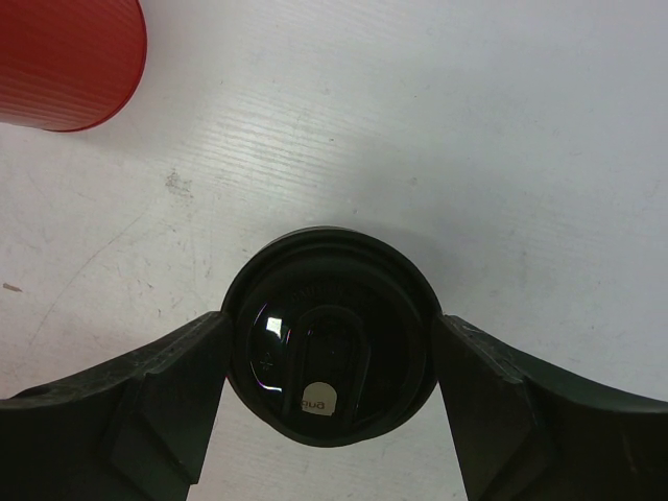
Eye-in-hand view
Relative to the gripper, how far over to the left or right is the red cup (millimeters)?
113 millimetres to the left
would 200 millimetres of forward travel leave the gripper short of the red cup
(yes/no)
no
